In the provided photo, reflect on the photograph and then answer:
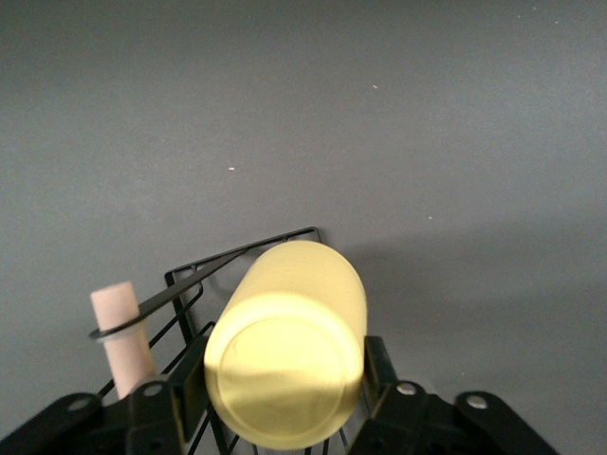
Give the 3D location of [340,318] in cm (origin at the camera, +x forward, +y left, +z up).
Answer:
(12.7, -1.2, -3.1)

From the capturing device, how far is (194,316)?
0.31 m

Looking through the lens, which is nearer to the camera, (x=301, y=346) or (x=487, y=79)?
(x=301, y=346)

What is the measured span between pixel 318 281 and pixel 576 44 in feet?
0.93

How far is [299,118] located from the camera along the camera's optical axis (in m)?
0.29

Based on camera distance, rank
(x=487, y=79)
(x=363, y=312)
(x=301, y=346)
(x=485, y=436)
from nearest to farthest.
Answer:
1. (x=485, y=436)
2. (x=301, y=346)
3. (x=363, y=312)
4. (x=487, y=79)

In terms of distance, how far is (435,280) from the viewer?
0.29 m

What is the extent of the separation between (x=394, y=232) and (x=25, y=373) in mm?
345

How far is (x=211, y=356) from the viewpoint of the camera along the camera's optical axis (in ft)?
0.43

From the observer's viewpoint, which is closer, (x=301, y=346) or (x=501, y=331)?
(x=301, y=346)

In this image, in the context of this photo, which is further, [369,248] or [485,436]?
[369,248]

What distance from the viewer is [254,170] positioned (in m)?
0.29

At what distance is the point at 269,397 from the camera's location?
0.13 m

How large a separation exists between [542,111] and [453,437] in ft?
0.89

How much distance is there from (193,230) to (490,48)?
27.3 centimetres

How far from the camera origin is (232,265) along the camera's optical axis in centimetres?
30.3

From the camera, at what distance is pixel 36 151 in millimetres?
306

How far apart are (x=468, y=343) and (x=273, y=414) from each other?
0.22 metres

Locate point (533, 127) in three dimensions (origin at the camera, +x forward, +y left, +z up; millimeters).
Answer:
(279, -174, 78)

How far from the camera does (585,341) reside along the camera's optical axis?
28.9cm

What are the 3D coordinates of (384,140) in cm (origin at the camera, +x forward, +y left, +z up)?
(28.7, -6.1, 6.9)

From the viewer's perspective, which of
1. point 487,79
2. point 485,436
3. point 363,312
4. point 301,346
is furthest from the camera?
point 487,79

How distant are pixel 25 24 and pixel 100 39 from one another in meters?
0.06
